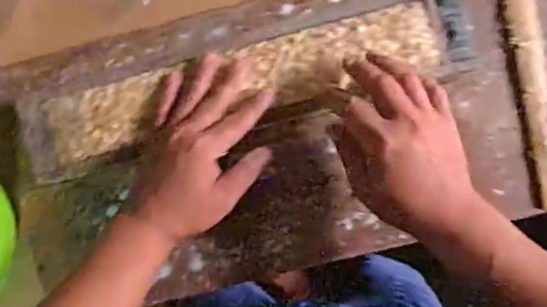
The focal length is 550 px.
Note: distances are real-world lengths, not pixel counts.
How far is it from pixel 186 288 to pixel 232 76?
21.7cm

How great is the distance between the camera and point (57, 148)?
1.707 feet

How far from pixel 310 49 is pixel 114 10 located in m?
0.22

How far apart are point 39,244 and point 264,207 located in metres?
0.24

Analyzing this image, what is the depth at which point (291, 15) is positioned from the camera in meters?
0.54

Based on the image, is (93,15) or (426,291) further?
(426,291)

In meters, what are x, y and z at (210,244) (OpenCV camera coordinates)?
(-0.063, 0.091, 0.540)

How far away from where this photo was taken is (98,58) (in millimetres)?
542

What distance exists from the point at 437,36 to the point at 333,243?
22.0 centimetres

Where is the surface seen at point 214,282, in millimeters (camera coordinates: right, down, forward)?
(-60, 132, 549)

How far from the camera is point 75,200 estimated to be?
539 mm

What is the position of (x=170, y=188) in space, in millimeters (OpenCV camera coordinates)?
(-88, 30, 463)

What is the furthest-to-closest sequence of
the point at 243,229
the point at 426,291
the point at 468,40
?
the point at 426,291, the point at 243,229, the point at 468,40

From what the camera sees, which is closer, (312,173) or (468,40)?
(468,40)

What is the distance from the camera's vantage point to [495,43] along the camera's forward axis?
1.752 ft

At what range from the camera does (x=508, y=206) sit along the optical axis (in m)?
0.54

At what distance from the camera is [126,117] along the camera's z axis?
51.3 cm

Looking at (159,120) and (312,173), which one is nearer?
(159,120)

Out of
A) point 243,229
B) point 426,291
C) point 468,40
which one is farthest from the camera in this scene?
point 426,291

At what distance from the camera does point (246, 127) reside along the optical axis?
47.8 centimetres

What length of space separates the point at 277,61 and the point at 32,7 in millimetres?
260

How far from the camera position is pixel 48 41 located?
1.839 feet

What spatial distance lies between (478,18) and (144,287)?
1.312 feet
